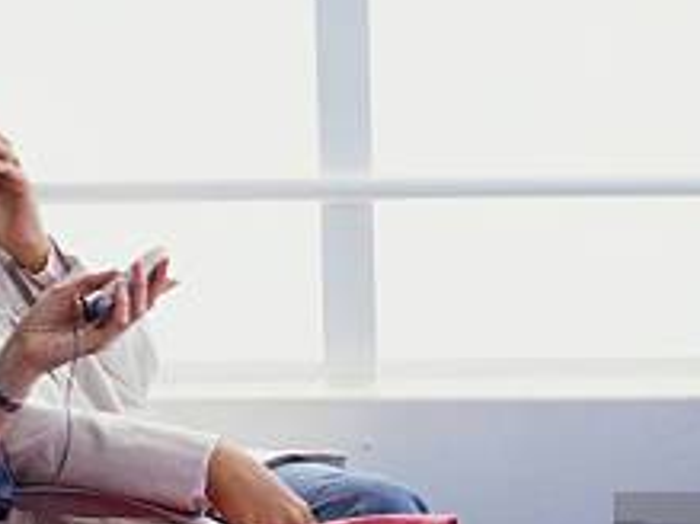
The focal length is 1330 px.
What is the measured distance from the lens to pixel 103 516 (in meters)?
1.77

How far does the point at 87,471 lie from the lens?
5.63 ft

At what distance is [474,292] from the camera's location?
8.08 feet

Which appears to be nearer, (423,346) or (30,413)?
(30,413)

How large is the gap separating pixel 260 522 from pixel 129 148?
998 mm

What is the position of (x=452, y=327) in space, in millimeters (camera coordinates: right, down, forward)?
(192, 123, 2464)

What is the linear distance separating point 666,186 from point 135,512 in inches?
42.1

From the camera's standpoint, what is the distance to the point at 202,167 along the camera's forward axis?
2.38 meters

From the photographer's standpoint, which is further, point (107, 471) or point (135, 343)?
point (135, 343)

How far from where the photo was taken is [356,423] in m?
2.20

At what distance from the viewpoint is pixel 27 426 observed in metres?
1.71

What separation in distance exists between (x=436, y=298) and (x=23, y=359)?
3.42 ft

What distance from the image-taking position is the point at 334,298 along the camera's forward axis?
241 centimetres

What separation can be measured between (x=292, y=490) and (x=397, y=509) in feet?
0.50

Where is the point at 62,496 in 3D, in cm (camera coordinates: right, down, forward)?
(-38, 31, 175)

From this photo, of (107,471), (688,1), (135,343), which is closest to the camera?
(107,471)

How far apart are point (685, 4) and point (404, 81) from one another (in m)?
0.54

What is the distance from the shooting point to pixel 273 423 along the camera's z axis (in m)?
2.22

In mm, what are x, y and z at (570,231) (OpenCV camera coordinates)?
(416, -56, 2489)

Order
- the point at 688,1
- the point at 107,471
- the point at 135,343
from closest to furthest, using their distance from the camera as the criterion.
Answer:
the point at 107,471
the point at 135,343
the point at 688,1

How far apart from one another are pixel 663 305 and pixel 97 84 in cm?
114

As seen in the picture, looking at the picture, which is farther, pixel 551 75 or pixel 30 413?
pixel 551 75

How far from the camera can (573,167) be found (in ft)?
7.49
